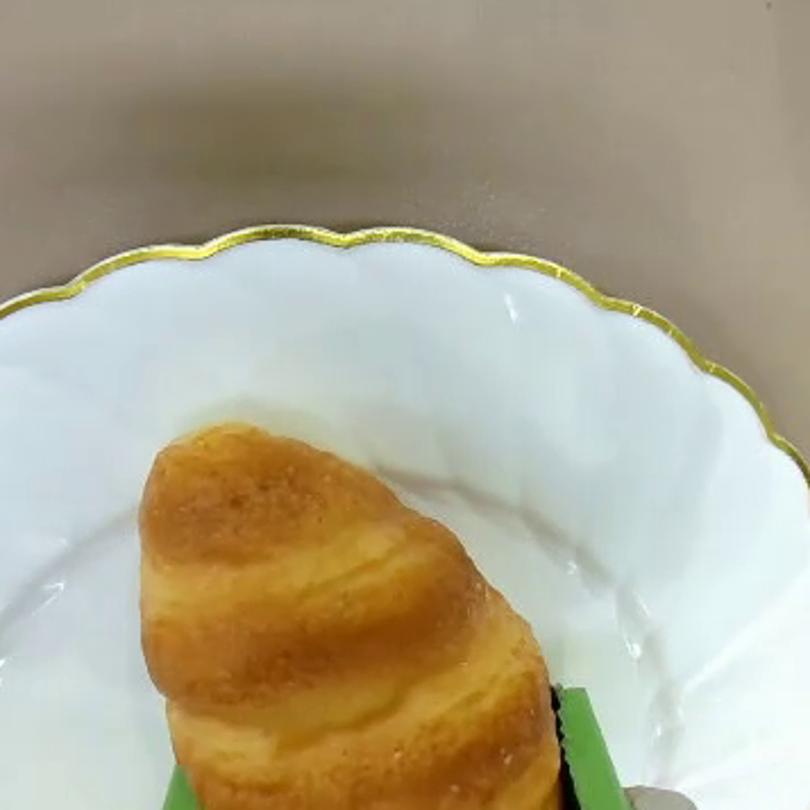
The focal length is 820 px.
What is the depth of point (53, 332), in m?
0.11
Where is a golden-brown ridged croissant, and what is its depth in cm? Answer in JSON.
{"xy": [355, 686], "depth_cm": 10.5}
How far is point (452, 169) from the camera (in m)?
0.12
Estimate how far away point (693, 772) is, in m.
0.15
